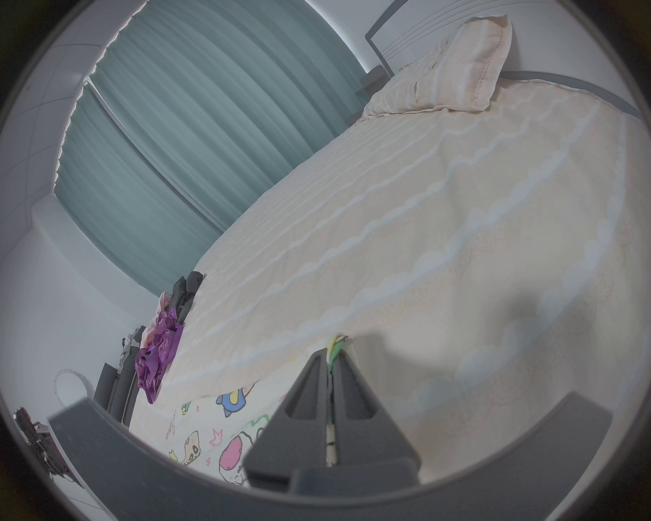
Between the surface at x=404, y=292 and the surface at x=236, y=345, how much farther out is the latter?

Around 8.4cm

Depth estimate for the surface at x=250, y=269, please.

Around 32.9cm

From the camera's point of view, which is nearer: the surface at x=330, y=123 or the surface at x=224, y=324?

The surface at x=224, y=324

